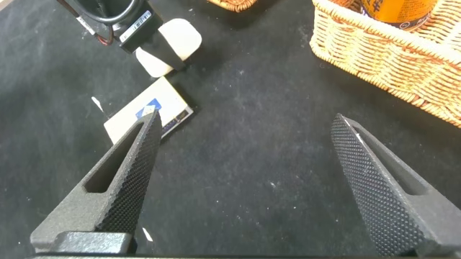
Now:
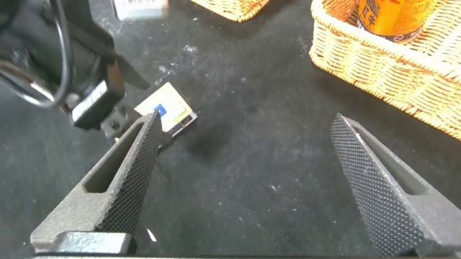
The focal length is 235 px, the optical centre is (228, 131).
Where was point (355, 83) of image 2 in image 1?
[358, 73]
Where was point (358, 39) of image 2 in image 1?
[361, 27]
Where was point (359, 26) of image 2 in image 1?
[363, 13]
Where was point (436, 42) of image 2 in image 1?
[445, 28]
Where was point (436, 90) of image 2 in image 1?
[446, 80]
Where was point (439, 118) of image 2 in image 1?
[447, 110]
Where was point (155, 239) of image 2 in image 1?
[151, 239]
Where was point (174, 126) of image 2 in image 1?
[170, 121]
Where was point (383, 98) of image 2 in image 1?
[388, 90]
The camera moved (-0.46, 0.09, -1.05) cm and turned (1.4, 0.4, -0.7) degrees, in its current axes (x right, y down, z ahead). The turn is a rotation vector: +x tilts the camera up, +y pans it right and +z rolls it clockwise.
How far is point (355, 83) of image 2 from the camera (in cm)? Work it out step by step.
In image 1: (358, 73)
Lens distortion: small
Without the rotation = (358, 73) rotated by (-1.4, -0.4, 0.7) degrees = (356, 81)
Disparity in y = 81 - 83 = -2 px, too small to triangulate
Depth by eye: about 25.1 cm
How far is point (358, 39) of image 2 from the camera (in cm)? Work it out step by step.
In image 1: (361, 27)
Lens distortion: small
Without the rotation = (361, 27) rotated by (-1.4, -0.4, 0.7) degrees = (359, 36)
Disparity in y = 36 - 39 = -3 px, too small to triangulate
Depth by eye: about 20.3 cm
